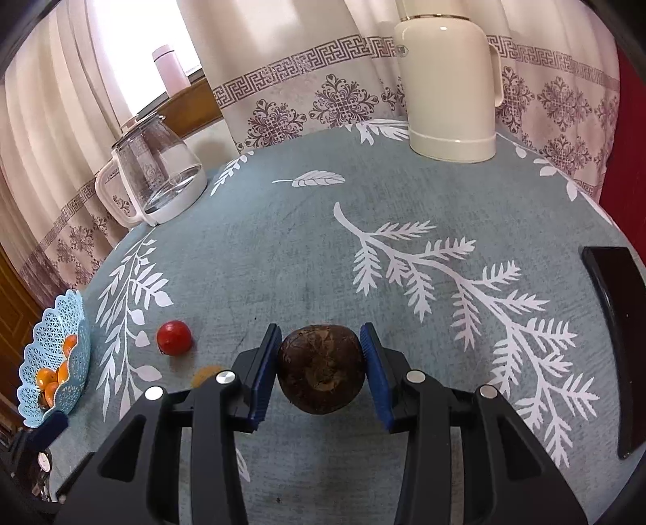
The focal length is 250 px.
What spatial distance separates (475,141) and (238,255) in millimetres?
295

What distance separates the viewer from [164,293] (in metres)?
0.232

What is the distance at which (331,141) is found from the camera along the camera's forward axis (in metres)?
0.373

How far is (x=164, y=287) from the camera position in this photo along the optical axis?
0.239 m

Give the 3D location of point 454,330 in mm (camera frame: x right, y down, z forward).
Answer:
(76, 36, 123)

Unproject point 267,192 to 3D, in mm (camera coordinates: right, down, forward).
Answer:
(-69, -95, 305)

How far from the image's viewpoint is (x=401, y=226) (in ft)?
0.629

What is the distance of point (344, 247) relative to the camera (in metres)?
0.194

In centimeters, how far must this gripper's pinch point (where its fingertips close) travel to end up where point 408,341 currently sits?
4.8

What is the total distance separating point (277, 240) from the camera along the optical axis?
0.227m

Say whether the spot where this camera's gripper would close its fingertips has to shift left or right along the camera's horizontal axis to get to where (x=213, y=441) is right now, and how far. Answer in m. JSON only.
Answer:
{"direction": "left", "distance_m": 0.029}

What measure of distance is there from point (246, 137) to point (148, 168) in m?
0.217

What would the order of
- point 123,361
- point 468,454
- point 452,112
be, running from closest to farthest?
point 468,454 < point 123,361 < point 452,112

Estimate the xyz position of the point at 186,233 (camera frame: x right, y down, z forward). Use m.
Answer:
(-0.185, -0.045, 0.305)

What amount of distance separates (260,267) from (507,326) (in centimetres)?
19.2

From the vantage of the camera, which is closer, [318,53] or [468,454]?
[468,454]

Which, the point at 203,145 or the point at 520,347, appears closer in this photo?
the point at 520,347

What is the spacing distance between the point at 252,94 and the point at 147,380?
20.56 inches

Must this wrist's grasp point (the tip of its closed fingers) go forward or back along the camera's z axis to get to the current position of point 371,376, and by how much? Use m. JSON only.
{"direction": "back", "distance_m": 0.039}

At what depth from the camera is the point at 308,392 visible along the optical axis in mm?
95

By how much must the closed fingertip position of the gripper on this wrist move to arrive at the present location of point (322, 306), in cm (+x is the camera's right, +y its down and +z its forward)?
(0.0, -1.0, 3.5)

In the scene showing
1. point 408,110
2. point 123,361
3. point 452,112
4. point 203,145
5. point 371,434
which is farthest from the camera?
point 203,145

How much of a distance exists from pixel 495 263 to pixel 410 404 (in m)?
0.130

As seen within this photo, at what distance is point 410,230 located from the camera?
186 millimetres

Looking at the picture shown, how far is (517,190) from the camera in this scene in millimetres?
183

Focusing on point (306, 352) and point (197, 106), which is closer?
point (306, 352)

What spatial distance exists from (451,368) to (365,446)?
0.059 meters
